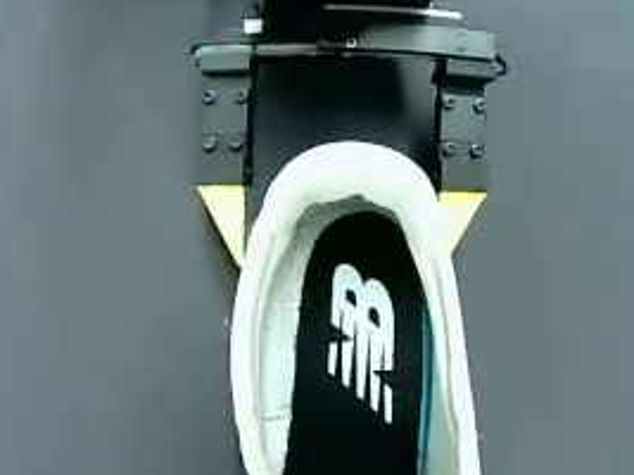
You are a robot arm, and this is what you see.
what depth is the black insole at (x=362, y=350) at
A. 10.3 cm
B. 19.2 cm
B. 19.2 cm
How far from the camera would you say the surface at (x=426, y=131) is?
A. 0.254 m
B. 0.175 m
A. 0.254 m
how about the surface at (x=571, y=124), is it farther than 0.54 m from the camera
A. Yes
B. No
B. No
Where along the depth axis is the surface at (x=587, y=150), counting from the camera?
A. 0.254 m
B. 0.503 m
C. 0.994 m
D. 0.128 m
A. 0.254 m
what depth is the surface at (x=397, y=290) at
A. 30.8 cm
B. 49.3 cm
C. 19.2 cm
C. 19.2 cm
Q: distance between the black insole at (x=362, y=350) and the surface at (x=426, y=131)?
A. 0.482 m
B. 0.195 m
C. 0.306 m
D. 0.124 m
D. 0.124 m
